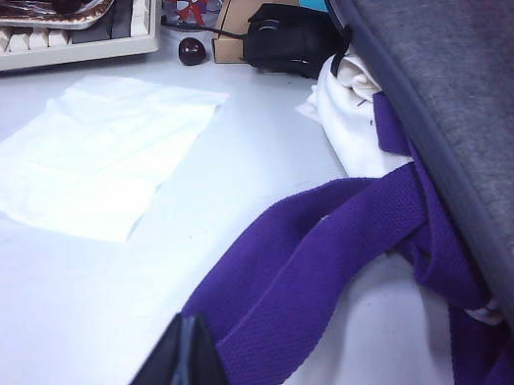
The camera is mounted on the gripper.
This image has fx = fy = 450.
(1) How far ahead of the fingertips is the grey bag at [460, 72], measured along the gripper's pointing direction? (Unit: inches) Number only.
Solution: 6.6
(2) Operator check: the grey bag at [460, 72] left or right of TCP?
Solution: right
